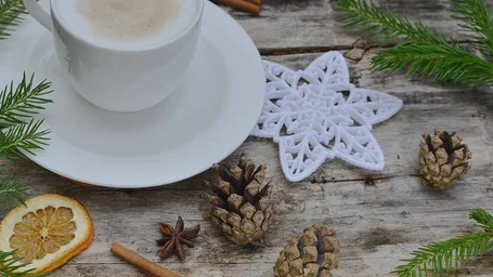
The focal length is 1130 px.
Checking: how far is the white coffee cup at <111, 61> from the crochet star ornament at <322, 116>? Answer in inches. No need to be exact. Reply in plain English. The vector from the white coffee cup at <111, 61> to the crochet star ornament at <322, 116> has a length of 5in.
depth of the white coffee cup
Answer in inches. No need to be exact. Reply in plain English. The white coffee cup has a depth from the camera of 23in.
Estimate the distance from the camera to the crochet star ornament. Answer in inches. No need to be exact. Reply in plain English. The camera is separated from the crochet star ornament by 26in.
Distance, the pine cone at <241, 201> to the white saucer at <150, 130>? Answer in inches. No need to be exact. Reply in plain English. The straight-line distance between the pine cone at <241, 201> and the white saucer at <150, 130> is 3in.
How far is the surface at <158, 39> away from the surface at <461, 100>? Answer in inches. No need to be exact. Reply in plain English. Going straight from the surface at <158, 39> to the surface at <461, 100> covers 8in.
Give me the depth of the white saucer. Answer in inches. No need to be exact. Reply in plain English. In camera coordinates, the white saucer has a depth of 24in.
